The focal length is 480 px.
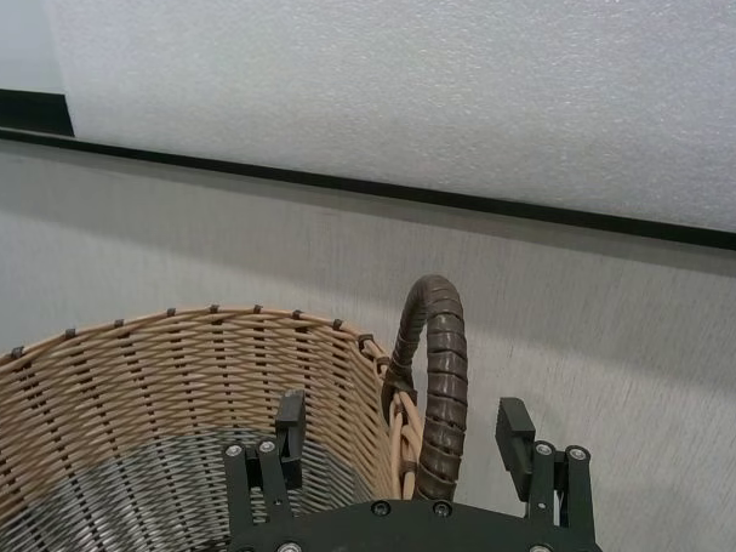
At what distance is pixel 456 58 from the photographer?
0.34 m

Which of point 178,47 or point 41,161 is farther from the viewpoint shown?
point 41,161

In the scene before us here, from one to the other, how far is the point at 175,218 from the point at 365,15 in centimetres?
32.6

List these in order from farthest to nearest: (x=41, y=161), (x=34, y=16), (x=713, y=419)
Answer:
(x=41, y=161) > (x=34, y=16) > (x=713, y=419)

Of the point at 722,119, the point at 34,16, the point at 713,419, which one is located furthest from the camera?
the point at 34,16

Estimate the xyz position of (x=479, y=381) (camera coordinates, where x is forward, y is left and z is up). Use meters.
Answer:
(0.455, -0.106, -0.101)

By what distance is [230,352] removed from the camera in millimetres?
411

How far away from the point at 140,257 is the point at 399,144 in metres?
0.40

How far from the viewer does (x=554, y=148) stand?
33.0 centimetres

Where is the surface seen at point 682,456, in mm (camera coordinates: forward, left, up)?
(394, -263, -151)

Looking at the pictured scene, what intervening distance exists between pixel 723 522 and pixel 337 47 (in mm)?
505

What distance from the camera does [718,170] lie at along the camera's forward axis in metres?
0.29

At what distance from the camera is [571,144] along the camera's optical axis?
0.32 m

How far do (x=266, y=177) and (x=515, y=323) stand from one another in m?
0.26

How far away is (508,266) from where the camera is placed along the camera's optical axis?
0.40 m

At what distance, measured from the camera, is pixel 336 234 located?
0.46 metres

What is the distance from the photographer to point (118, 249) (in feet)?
2.05

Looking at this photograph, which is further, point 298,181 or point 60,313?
point 60,313

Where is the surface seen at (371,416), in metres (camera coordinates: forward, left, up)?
(0.342, -0.003, -0.101)

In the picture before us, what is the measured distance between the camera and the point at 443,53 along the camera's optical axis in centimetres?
33.9

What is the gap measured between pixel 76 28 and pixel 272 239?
28.8cm

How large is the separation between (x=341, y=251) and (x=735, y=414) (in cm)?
35.2

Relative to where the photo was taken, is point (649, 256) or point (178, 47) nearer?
point (649, 256)
